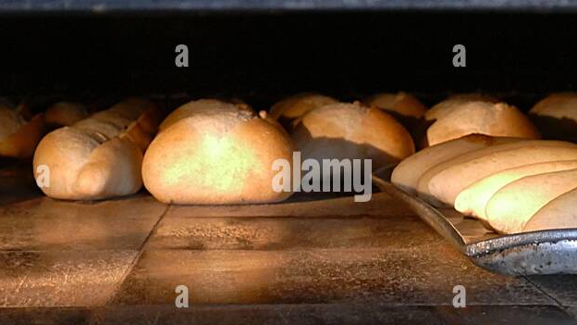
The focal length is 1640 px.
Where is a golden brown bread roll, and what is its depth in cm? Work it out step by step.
Location: (217, 158)
Opposite edges: (142, 166), (292, 151)
Apparent size = √((292 - 142)² + (166 - 151)²) = 151 px
Actual size ≈ 10.3 cm
Depth = focal length × actual size / apparent size = 1640 × 10.3 / 151 = 111.9 cm
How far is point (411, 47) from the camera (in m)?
1.48
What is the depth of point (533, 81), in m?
1.50
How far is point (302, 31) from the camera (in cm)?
146.8
